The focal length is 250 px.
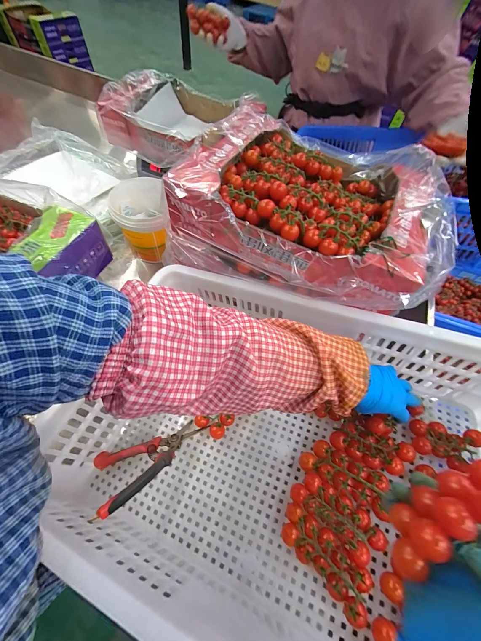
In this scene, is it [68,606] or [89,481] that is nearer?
[89,481]

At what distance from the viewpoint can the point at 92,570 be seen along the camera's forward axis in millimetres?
242

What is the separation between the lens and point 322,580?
328mm

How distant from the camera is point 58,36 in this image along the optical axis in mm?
1549

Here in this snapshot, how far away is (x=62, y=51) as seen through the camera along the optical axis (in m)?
1.644

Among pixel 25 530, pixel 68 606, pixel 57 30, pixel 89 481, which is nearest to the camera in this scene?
pixel 25 530

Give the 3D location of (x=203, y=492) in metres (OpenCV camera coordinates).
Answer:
(-0.060, 0.275, 0.395)

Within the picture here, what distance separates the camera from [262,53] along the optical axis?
34.25 inches

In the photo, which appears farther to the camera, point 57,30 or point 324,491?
point 57,30

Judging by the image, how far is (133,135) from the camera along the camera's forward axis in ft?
2.263

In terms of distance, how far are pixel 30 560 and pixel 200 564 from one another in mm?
272

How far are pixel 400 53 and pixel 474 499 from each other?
3.435ft

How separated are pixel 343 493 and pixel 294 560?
0.112 metres

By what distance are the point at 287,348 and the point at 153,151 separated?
727 mm

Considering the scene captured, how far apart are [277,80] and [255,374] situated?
4.102 ft

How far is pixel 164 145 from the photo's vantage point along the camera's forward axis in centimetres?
66.9

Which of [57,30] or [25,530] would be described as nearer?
[25,530]

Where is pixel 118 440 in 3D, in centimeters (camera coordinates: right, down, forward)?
(-22.0, 21.7, 44.8)

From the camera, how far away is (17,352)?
0.445ft

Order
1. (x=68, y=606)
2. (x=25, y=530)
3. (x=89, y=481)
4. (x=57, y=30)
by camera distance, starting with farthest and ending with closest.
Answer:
(x=57, y=30), (x=68, y=606), (x=89, y=481), (x=25, y=530)

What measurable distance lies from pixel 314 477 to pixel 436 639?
0.682 feet

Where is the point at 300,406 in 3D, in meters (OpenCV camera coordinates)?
(0.071, 0.103, 0.295)

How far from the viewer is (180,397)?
203 millimetres
